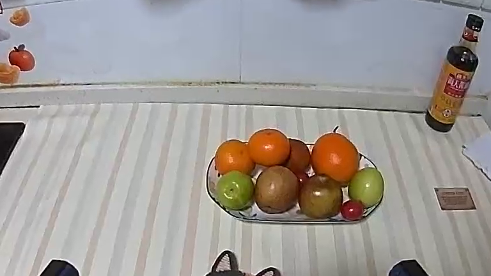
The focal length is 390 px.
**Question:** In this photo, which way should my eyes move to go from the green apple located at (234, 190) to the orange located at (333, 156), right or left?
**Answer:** right

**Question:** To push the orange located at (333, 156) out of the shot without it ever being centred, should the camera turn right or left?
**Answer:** left

